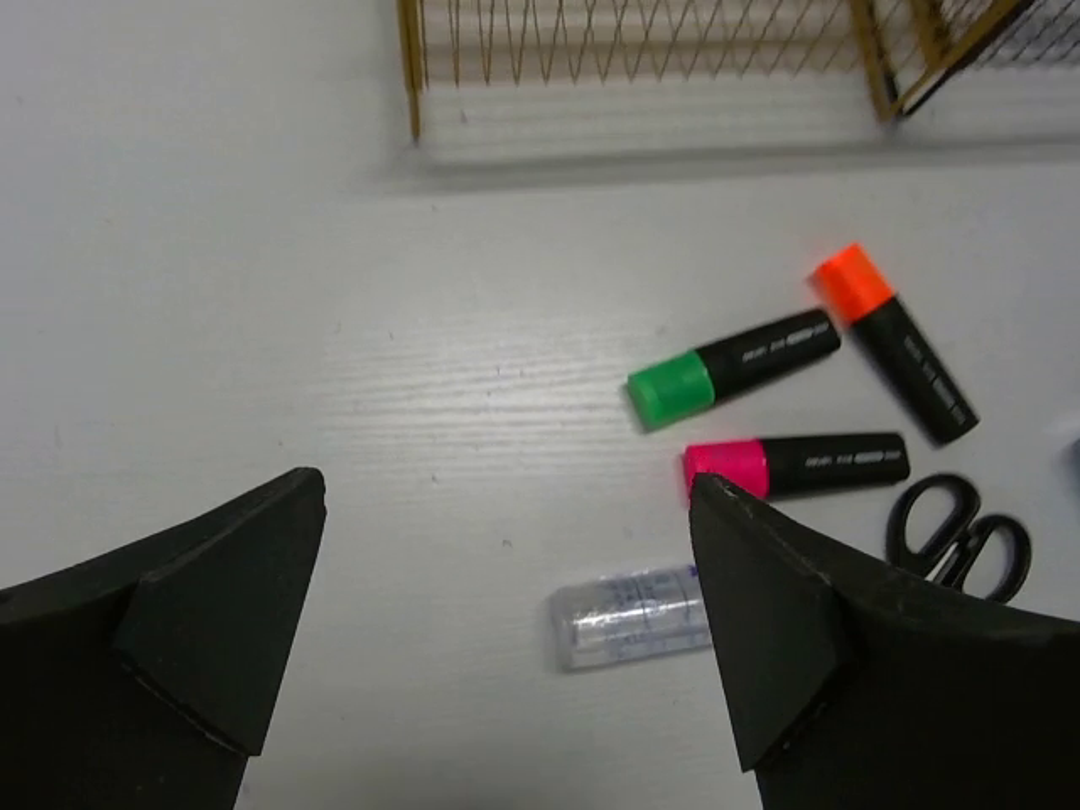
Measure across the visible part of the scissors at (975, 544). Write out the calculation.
Actual size ~ 6.8 cm
Edge pixels: (897, 505), (1028, 571)
Size in the image = sqrt((1028 - 897)**2 + (571 - 505)**2) = 147 px
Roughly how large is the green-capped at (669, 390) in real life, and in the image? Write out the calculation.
Actual size ~ 3.5 cm
Edge pixels: (635, 404), (708, 376)
Size in the image = sqrt((708 - 635)**2 + (404 - 376)**2) = 78 px
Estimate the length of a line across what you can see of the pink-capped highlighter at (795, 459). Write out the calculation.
Actual size ~ 2.6 cm
Edge pixels: (794, 437), (798, 495)
Size in the image = sqrt((798 - 794)**2 + (495 - 437)**2) = 58 px
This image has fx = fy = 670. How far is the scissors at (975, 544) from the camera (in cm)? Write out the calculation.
Depth = focal length * actual size / size in the image = 670 * 6.8 / 147 = 31.0 cm
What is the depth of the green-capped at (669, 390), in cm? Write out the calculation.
Depth = focal length * actual size / size in the image = 670 * 3.5 / 78 = 30.1 cm
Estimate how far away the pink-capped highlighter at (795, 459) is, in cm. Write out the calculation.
Depth = focal length * actual size / size in the image = 670 * 2.6 / 58 = 30.0 cm
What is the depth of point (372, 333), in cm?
30.5
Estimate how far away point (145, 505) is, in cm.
28.0
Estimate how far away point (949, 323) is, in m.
0.33
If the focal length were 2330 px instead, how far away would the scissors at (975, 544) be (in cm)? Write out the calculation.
Depth = focal length * actual size / size in the image = 2330 * 6.8 / 147 = 107.8 cm
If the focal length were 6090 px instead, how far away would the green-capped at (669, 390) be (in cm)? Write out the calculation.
Depth = focal length * actual size / size in the image = 6090 * 3.5 / 78 = 273.3 cm
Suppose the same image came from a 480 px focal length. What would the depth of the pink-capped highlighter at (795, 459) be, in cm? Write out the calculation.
Depth = focal length * actual size / size in the image = 480 * 2.6 / 58 = 21.5 cm
